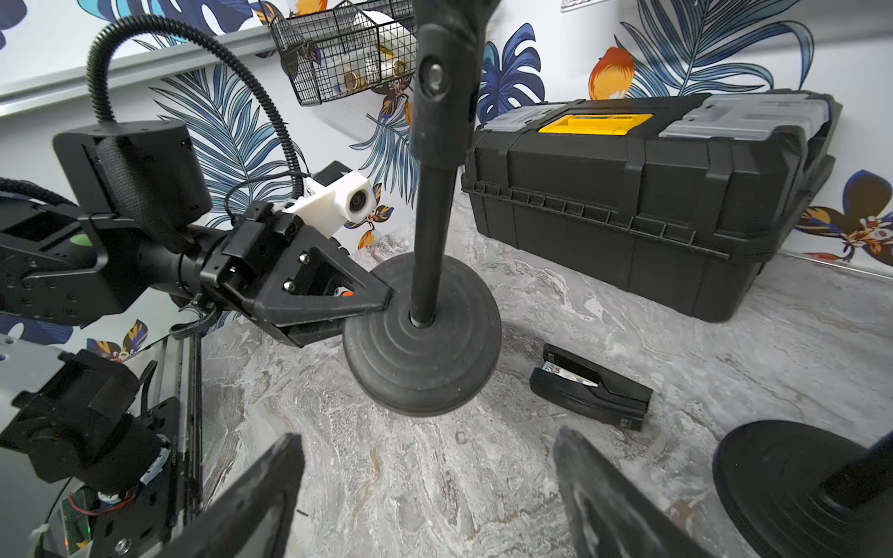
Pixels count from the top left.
Depth to the black stapler, please.
Answer: 0.298 m.
Could you tell me whether the black stapler would fit into a gap 0.11 m wide?
Answer: Yes.
